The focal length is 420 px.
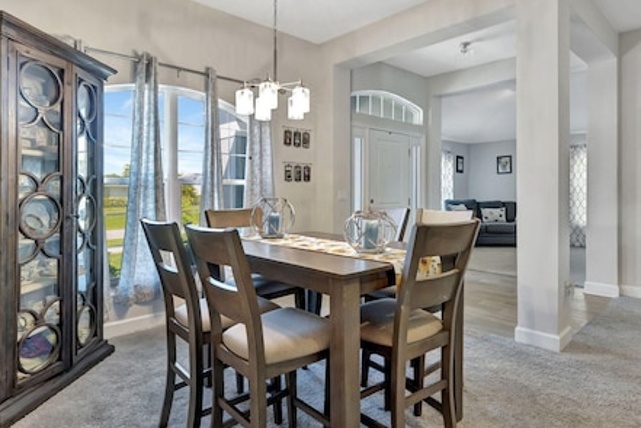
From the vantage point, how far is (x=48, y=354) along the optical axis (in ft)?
7.92

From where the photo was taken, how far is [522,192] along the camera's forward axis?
2.92m

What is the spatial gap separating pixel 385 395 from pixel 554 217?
1670 mm

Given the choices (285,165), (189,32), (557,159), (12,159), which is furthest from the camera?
(285,165)

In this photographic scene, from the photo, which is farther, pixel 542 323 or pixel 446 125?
pixel 446 125

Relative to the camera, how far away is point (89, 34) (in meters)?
3.10

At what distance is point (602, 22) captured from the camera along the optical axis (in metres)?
3.61

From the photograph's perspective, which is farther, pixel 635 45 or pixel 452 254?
pixel 635 45

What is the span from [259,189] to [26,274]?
6.40 feet

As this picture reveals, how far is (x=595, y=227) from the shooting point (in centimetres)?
419

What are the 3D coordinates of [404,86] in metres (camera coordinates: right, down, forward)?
(1.18, -1.75, 5.61)

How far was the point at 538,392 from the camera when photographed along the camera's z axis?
221 centimetres

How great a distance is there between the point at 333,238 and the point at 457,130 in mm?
7763

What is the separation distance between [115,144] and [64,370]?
1.67 metres

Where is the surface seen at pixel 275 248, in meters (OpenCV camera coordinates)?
(-0.22, 0.17, 2.11)

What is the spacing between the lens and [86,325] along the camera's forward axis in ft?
8.97

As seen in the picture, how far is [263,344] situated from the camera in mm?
1470

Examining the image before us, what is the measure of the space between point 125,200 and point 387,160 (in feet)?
10.7

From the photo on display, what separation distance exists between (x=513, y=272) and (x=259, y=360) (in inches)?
193

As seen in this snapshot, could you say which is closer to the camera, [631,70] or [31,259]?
[31,259]

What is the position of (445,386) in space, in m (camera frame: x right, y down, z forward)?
(0.51, 0.69, 1.66)

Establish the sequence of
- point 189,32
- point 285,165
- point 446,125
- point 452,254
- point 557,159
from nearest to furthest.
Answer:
point 452,254
point 557,159
point 189,32
point 285,165
point 446,125

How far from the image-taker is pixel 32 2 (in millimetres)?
2876
